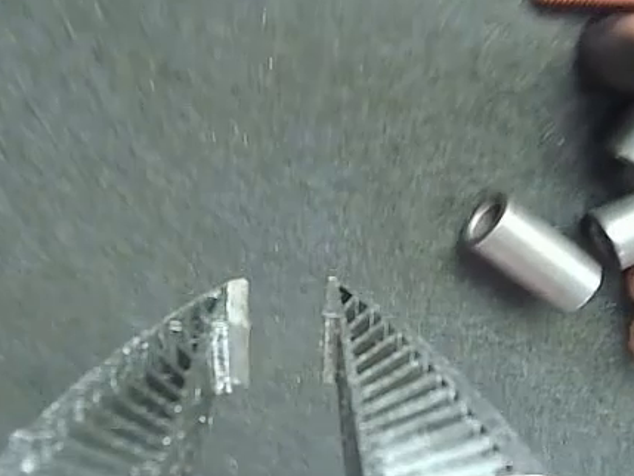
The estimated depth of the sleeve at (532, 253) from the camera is 17 cm.
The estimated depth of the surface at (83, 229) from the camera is 17 cm.
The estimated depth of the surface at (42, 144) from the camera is 16 cm.
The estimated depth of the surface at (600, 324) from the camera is 18 cm.
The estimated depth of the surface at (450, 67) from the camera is 16 cm.
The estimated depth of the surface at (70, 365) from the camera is 18 cm.
